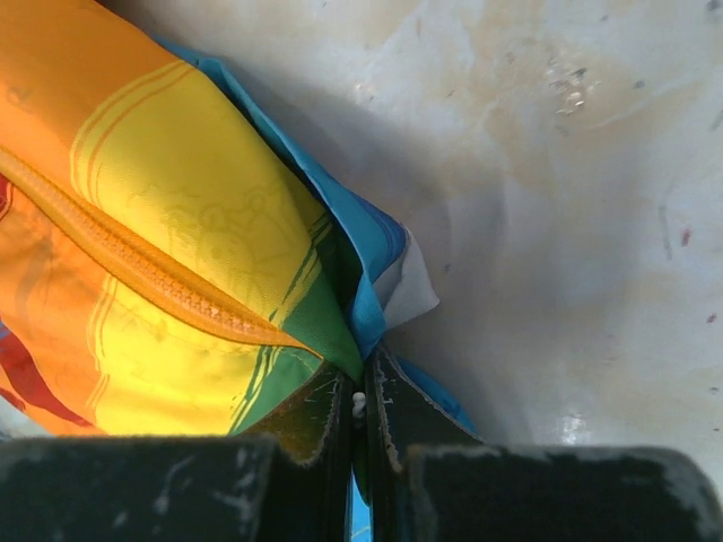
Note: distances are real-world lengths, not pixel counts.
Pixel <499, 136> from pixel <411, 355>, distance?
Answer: Approximately 2.7 inches.
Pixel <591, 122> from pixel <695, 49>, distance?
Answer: Approximately 0.8 inches.
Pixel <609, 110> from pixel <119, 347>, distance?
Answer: Approximately 7.5 inches.
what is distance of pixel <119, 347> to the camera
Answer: Approximately 7.8 inches.
